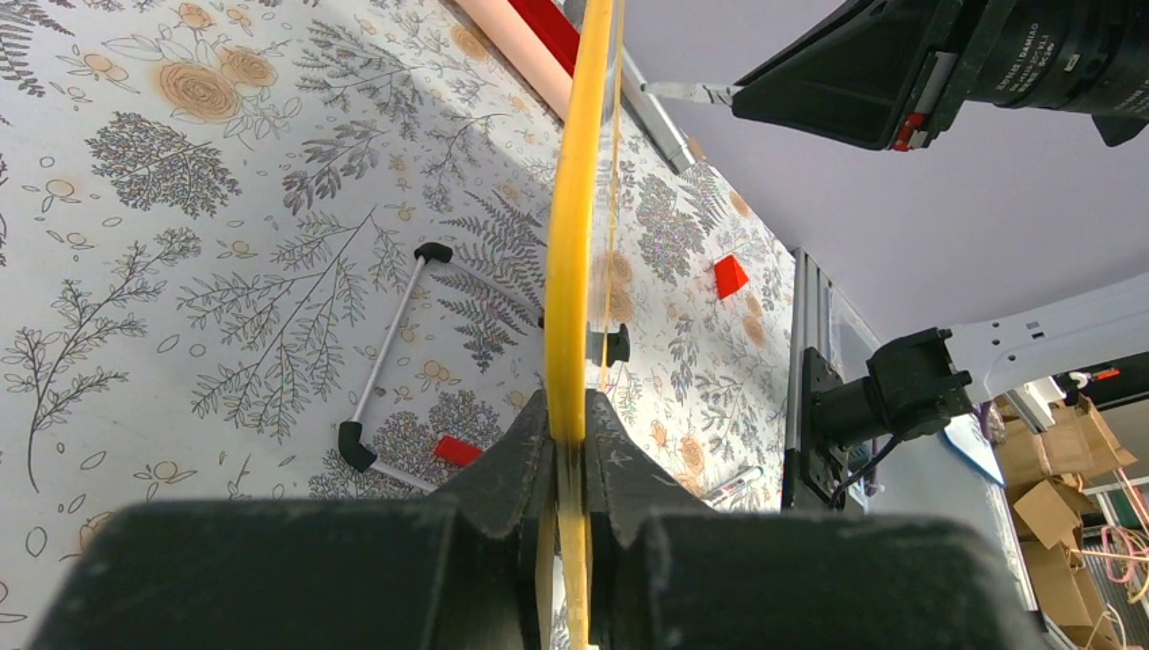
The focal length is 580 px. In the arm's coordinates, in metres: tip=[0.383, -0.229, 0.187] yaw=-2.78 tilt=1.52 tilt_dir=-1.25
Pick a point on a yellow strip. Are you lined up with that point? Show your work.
Yellow strip: pixel (576, 244)
Spot straight below the gripper: (329, 554)
Gap right in the picture ≈ -0.038 m (measured parallel to the ground, though from here the point appears right of the landing spot)
Gap up in the picture ≈ -0.007 m (measured parallel to the ground, though from here the point appears above the landing spot)
Picture right, in the arm's axes = (cos(yaw), sin(yaw)) = (cos(-2.78), sin(-2.78)) = (-0.935, -0.354)
Picture up, in the arm's axes = (-sin(yaw), cos(yaw)) = (0.354, -0.935)
Move = gap right × picture right + gap up × picture up = -0.038 × (-0.935, -0.354) + (-0.007) × (0.354, -0.935) = (0.033, 0.020) m
Goal = tip + move = (0.383, -0.229) + (0.033, 0.020) = (0.416, -0.209) m
Length of the move = √(0.033² + 0.020²) = 0.039 m
Lined up (within 0.02 m)? 0.039 ≥ 0.02, so no
